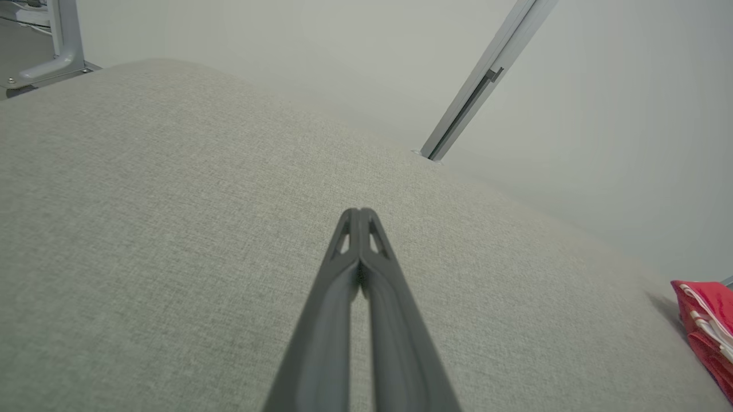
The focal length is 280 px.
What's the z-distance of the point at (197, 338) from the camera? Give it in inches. approx. 5.9 in
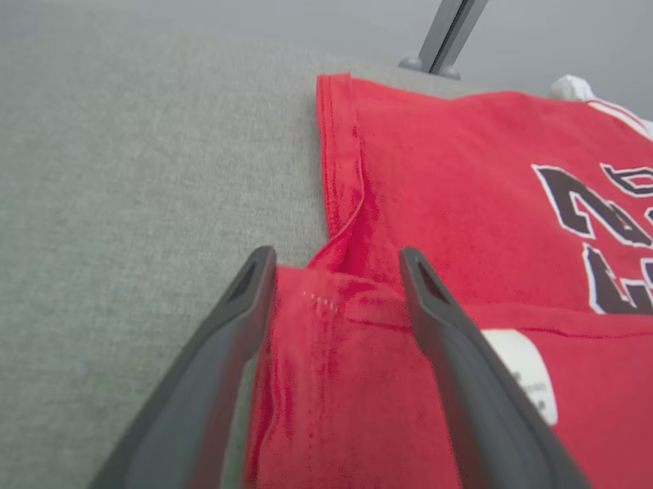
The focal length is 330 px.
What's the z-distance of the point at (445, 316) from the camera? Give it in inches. approx. 3.0 in
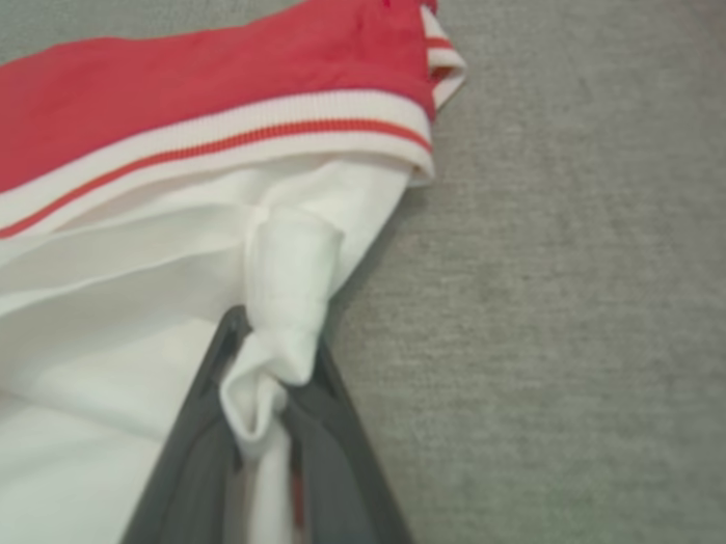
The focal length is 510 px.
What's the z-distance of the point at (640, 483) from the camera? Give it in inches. approx. 3.3 in
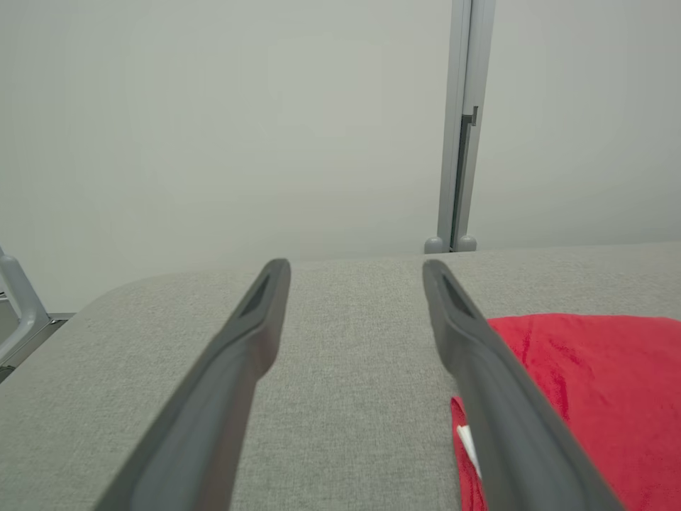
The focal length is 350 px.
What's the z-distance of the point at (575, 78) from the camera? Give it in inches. approx. 22.1 in
